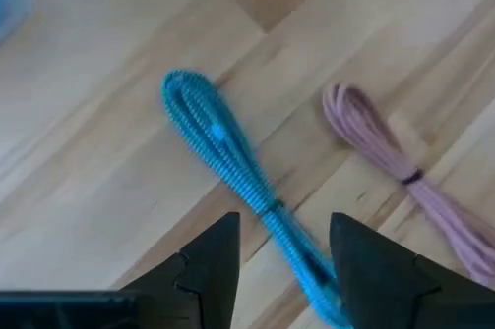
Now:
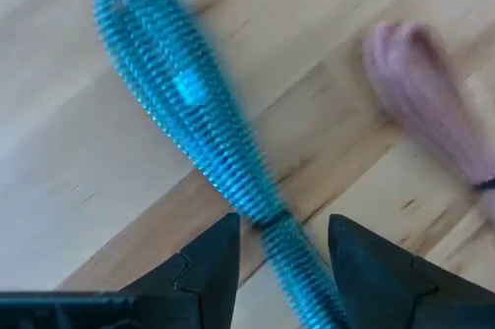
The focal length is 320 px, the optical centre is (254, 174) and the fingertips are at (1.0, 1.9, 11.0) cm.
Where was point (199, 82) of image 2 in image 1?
[225, 127]
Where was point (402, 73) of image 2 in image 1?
[346, 115]
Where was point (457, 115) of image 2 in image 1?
[384, 138]
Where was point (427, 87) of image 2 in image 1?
[364, 122]
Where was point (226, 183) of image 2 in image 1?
[241, 187]
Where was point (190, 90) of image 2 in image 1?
[220, 132]
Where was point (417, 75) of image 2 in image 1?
[357, 114]
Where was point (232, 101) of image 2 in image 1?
[244, 138]
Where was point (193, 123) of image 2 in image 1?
[222, 152]
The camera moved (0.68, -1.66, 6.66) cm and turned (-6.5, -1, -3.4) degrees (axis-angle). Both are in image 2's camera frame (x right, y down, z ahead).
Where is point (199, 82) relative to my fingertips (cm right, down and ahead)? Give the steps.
In image 1: (225, 127)
Lens distortion: small
Without the rotation = (225, 127) rotated by (6.5, 1, 3.4) degrees = (234, 88)
Shift in x = 234 − 199 = 35 px
Pixels from centre = 234 − 254 = -20 px
Depth = (focal length × move right − pixels from centre × move ahead) / shift = (320 × 0.68 − (-20) × 6.66) / 35 = (217.6 − (-133.2)) / 35 = 350.8 / 35 = 10.0 cm
Right of the camera = (x − centre x) × depth / focal length = (199 − 254) × 10.0 / 320 = -1.7 cm
Down from the camera = (y − centre y) × depth / focal length = (82 − 174) × 10.0 / 320 = -2.9 cm
Offset = (right, down, depth) − fingertips = (-1.7, -2.9, 10.0) − (1.0, 1.9, 11.0) = (-2.7, -4.8, -1.0) cm
Between the fingers? no
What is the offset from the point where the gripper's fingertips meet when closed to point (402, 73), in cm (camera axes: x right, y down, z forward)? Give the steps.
In image 1: (346, 115)
Lens distortion: small
Without the rotation = (346, 115) rotated by (6.5, 1, 3.4) degrees = (359, 82)
Shift in x = 359 − 402 = -43 px
Pixels from centre = 359 − 254 = 105 px
Depth = (focal length × move right − pixels from centre × move ahead) / shift = (320 × 0.68 − 105 × 6.66) / (-43) = (217.6 − 699.3) / (-43) = -481.7 / (-43) = 11.2 cm
Right of the camera = (x − centre x) × depth / focal length = (402 − 254) × 11.2 / 320 = 5.2 cm
Down from the camera = (y − centre y) × depth / focal length = (73 − 174) × 11.2 / 320 = -3.5 cm
Offset = (right, down, depth) − fingertips = (5.2, -3.5, 11.2) − (1.0, 1.9, 11.0) = (4.2, -5.4, 0.2) cm
Between the fingers? no
